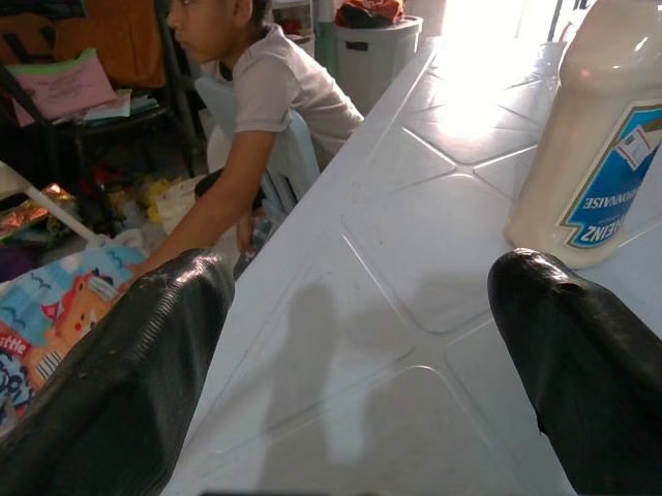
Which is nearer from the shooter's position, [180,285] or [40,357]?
[180,285]

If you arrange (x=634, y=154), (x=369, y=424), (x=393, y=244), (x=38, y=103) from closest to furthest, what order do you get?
(x=369, y=424) < (x=634, y=154) < (x=393, y=244) < (x=38, y=103)

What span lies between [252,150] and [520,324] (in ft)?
2.343

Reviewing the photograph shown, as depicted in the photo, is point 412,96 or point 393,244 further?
point 412,96

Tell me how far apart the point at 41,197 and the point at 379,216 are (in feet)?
4.273

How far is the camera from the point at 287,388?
0.528ft

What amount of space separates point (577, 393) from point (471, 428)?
0.086 metres

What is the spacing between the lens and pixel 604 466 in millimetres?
65

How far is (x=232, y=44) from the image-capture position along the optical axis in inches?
30.57

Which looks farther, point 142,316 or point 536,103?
point 536,103

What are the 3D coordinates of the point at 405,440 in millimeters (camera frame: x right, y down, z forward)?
(24, 65, 143)

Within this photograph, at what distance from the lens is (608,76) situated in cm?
16.2

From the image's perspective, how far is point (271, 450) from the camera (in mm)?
142

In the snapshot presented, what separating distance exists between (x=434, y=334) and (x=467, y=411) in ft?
0.120

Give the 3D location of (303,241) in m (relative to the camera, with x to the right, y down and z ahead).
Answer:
(-0.017, -0.004, 0.238)

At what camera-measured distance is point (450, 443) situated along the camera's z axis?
14.2 centimetres

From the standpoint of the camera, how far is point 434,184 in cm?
28.6

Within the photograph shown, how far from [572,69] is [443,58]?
44.8 centimetres

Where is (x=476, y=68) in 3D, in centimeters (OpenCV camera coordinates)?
(18.0, -22.9, 53.3)

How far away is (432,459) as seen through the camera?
138 mm

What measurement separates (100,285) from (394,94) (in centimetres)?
66.0

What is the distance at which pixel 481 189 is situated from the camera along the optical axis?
0.917 feet

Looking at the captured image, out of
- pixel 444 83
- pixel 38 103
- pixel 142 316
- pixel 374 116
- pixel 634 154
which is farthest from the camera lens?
pixel 38 103
